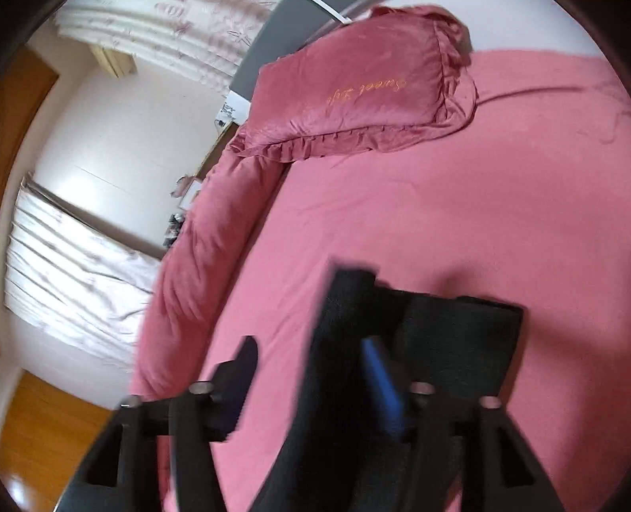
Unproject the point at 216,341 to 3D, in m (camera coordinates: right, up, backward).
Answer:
(-0.263, -0.224, -0.581)

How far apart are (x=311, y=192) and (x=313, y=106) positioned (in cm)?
22.2

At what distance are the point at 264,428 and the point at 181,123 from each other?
2653 millimetres

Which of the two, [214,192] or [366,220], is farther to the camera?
[214,192]

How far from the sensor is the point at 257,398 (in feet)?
1.18

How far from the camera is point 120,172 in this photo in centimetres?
178.3

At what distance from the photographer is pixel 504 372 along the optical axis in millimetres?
135

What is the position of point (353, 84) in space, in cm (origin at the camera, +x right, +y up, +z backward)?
(8.1, 37.1, -42.5)

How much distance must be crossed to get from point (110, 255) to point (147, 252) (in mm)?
441

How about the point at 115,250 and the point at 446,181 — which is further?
the point at 115,250

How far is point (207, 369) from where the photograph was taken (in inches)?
21.92

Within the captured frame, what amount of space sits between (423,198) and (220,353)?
0.55 m

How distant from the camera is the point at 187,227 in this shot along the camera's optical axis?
696 millimetres

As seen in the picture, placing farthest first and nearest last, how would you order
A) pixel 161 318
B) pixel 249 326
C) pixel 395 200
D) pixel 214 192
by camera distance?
pixel 214 192 → pixel 161 318 → pixel 249 326 → pixel 395 200

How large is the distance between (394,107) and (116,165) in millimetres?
2631

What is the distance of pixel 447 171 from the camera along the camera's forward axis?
0.979ft

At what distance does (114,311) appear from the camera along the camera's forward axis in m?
1.80

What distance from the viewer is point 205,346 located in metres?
0.63

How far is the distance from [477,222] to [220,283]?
627mm

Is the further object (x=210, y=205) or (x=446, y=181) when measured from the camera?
(x=210, y=205)

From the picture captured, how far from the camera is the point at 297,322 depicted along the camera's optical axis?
1.260ft

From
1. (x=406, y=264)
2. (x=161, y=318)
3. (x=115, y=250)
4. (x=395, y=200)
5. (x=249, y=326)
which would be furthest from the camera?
(x=115, y=250)

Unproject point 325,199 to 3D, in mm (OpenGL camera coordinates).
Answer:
(20, 117, -498)
